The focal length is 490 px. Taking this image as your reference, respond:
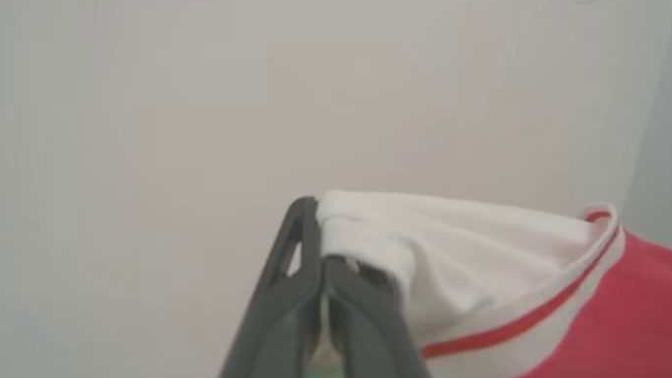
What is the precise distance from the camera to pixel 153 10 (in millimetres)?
278

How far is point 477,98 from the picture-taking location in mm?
392

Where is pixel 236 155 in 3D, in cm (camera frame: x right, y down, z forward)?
(-6.7, -2.3, 32.5)

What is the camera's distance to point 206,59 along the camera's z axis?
0.30 metres

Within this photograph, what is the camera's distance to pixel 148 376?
1.109ft

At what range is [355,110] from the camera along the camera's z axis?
1.151ft

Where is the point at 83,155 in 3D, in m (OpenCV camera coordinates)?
(-0.150, -0.020, 0.286)

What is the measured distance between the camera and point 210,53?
0.979 feet

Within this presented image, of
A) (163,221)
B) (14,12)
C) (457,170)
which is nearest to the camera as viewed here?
(14,12)

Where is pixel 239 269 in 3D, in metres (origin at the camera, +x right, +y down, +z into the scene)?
(-0.068, 0.055, 0.348)

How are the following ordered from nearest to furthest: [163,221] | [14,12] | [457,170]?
1. [14,12]
2. [163,221]
3. [457,170]

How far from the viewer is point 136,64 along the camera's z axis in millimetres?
283

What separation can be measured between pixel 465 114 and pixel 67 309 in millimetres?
313

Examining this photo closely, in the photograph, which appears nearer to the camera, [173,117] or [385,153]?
[173,117]

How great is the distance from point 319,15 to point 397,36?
0.208 feet

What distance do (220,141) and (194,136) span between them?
0.02 m

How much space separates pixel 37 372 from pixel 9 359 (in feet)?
0.06

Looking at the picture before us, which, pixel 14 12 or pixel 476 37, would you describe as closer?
pixel 14 12

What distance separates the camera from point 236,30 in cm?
30.1

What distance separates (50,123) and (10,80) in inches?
1.22

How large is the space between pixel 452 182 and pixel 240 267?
18.1 cm

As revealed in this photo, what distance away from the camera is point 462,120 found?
392 millimetres

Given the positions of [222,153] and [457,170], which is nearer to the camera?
[222,153]
